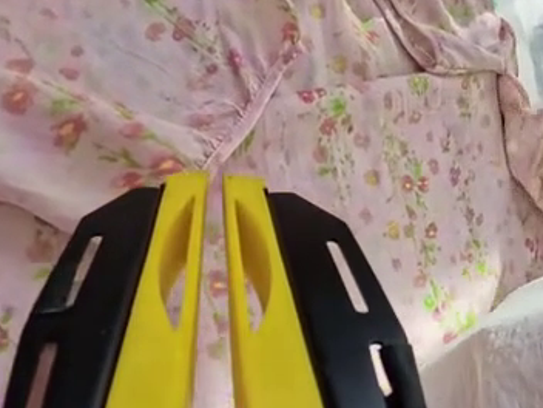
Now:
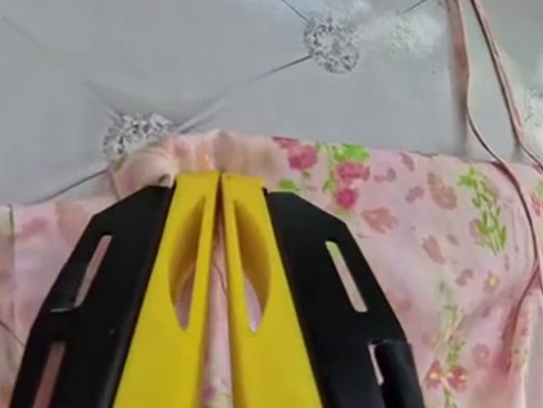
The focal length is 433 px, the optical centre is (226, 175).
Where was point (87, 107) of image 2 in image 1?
out of view
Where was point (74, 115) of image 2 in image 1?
out of view
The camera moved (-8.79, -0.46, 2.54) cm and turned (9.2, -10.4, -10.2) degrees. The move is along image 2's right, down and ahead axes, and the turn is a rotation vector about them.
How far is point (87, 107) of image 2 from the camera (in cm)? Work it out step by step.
Match in image 1: out of view, so can't triangulate
Estimated depth ≈ 16.5 cm
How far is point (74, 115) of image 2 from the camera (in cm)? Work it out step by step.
Match in image 1: out of view, so can't triangulate
Estimated depth ≈ 16.3 cm
